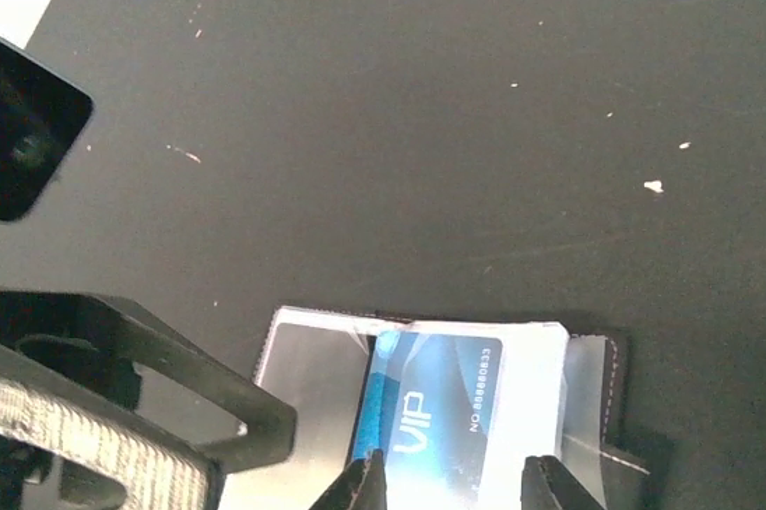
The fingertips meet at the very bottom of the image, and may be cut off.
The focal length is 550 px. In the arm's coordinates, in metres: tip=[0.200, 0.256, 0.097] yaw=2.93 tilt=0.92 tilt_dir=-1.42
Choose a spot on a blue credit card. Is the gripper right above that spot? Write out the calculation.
Blue credit card: pixel (429, 398)
Going straight down, the gripper lands at: (574, 500)
Gap right in the picture ≈ -0.043 m
Gap up in the picture ≈ 0.034 m
Picture right, in the arm's axes = (cos(yaw), sin(yaw)) = (cos(2.93), sin(2.93)) = (-0.978, 0.210)
Picture up, in the arm's axes = (-sin(yaw), cos(yaw)) = (-0.210, -0.978)
Move = gap right × picture right + gap up × picture up = -0.043 × (-0.978, 0.210) + 0.034 × (-0.210, -0.978) = (0.035, -0.042) m
New position = tip + move = (0.200, 0.256) + (0.035, -0.042) = (0.235, 0.214) m
Distance to move = √(0.035² + (-0.042)²) = 0.055 m
Lined up (within 0.02 m)? 0.055 ≥ 0.02, so no
